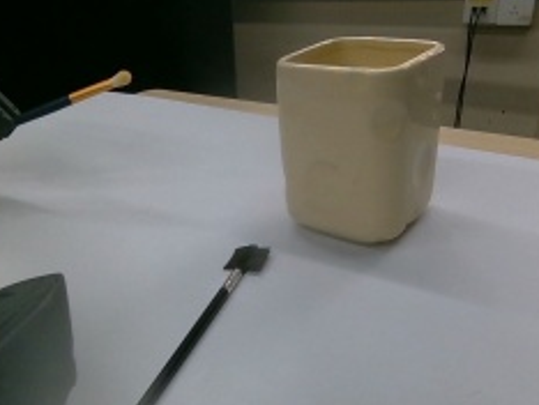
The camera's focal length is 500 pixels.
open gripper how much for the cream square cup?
around 3.7 inches
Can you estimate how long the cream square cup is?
around 5.4 inches
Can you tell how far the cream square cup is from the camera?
around 10.3 inches
